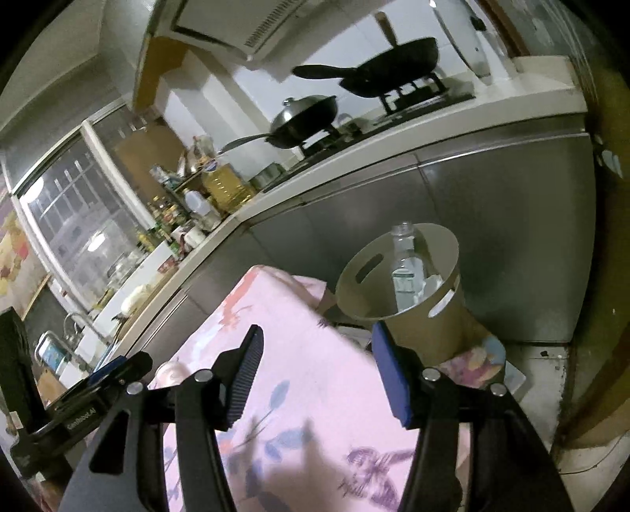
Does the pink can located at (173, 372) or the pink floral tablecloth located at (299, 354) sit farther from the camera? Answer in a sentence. Of the pink can located at (173, 372) and the pink floral tablecloth located at (299, 354), the more distant from the viewpoint is the pink can.
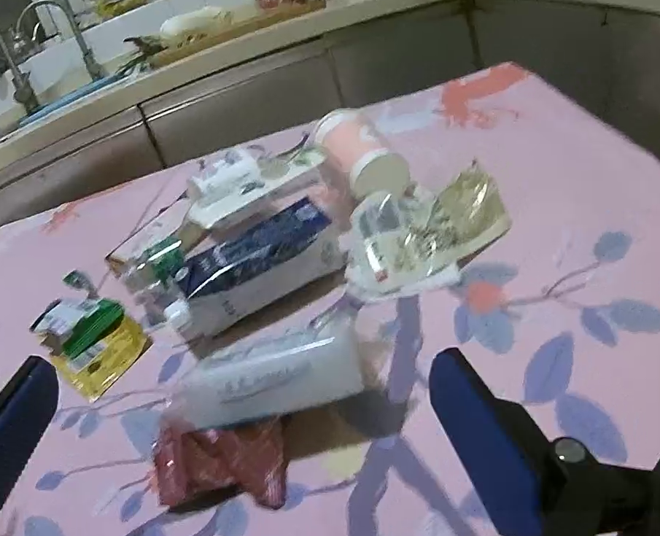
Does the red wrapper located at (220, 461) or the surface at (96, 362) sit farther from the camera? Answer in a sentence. Of the red wrapper located at (220, 461) and the surface at (96, 362), the more distant from the viewpoint is the surface at (96, 362).
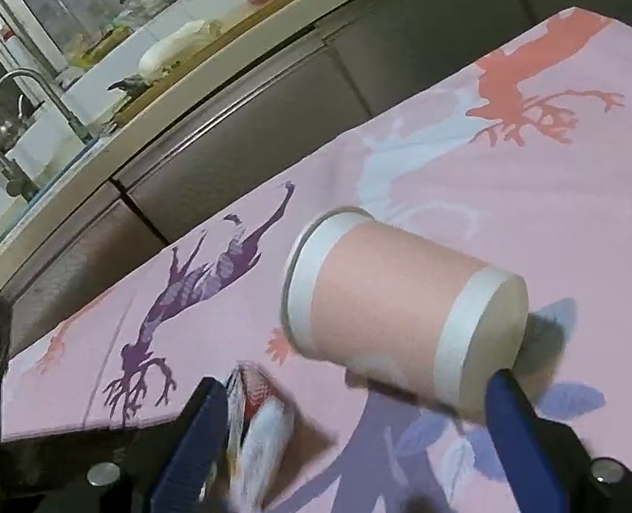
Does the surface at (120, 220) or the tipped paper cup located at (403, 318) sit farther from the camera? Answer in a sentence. Of the surface at (120, 220) and the tipped paper cup located at (403, 318), the more distant from the viewpoint is the surface at (120, 220).
